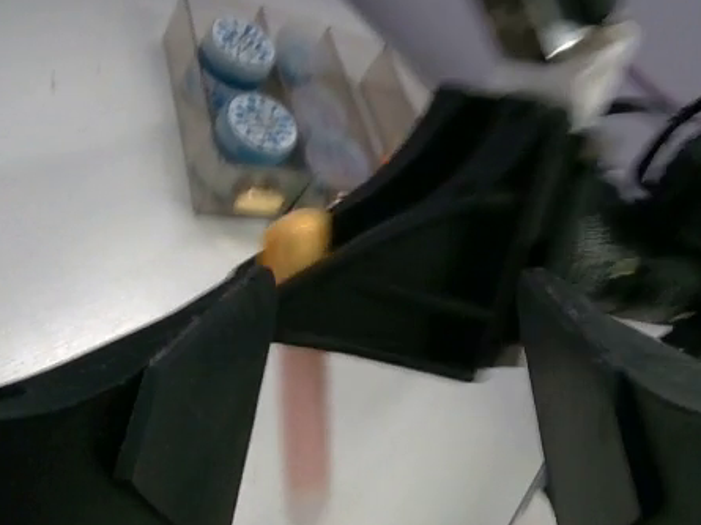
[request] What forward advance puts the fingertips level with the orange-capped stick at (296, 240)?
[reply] 36 mm ahead.
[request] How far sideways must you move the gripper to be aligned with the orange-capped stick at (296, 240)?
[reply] Roughly 33 mm left.
